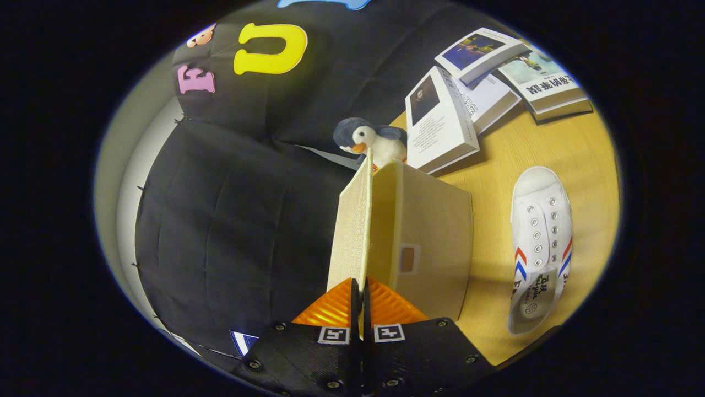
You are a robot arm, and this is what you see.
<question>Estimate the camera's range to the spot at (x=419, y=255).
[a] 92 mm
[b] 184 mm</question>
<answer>[b]</answer>
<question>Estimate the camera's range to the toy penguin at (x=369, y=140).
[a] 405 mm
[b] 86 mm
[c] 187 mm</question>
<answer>[a]</answer>
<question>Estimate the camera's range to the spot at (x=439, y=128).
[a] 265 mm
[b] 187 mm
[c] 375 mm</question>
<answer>[a]</answer>
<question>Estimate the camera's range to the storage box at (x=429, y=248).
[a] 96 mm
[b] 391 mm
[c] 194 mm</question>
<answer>[c]</answer>
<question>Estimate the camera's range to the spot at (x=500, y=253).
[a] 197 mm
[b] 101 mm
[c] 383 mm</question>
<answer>[a]</answer>
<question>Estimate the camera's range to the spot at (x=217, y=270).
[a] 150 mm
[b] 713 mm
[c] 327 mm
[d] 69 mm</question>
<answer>[b]</answer>
